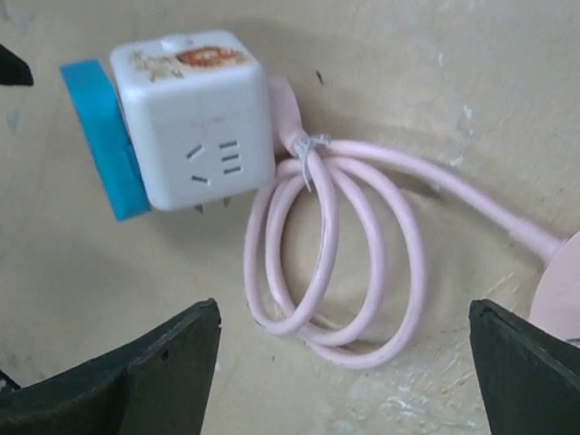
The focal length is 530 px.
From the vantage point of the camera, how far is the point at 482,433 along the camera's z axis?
0.214m

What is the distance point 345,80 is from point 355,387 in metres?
0.147

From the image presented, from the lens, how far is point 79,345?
1.203 feet

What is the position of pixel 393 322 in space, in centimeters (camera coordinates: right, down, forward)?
(4.7, 4.8, 23.8)

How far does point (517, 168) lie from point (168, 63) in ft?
0.486

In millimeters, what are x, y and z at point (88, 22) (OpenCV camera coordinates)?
(-133, -131, 366)

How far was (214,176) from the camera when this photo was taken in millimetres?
230

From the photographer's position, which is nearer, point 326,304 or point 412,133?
point 412,133

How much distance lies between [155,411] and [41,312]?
1.077 ft

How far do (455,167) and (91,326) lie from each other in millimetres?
259

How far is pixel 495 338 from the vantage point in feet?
0.381

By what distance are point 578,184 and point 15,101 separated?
39.1 cm

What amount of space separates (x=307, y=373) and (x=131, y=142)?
13.7cm

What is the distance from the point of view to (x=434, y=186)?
22.8 cm

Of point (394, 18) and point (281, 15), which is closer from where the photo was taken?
point (394, 18)

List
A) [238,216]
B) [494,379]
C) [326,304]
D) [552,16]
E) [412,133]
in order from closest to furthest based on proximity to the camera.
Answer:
[494,379] < [552,16] < [412,133] < [326,304] < [238,216]

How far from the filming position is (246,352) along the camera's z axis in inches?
11.28

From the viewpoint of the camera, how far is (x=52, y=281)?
38.4 centimetres

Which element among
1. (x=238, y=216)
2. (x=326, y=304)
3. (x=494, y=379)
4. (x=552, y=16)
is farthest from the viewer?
(x=238, y=216)

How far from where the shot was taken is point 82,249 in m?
0.367

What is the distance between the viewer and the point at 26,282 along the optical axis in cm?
40.2

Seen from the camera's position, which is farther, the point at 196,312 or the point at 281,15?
the point at 281,15

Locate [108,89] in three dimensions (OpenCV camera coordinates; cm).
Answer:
(-7.1, -5.1, 21.8)
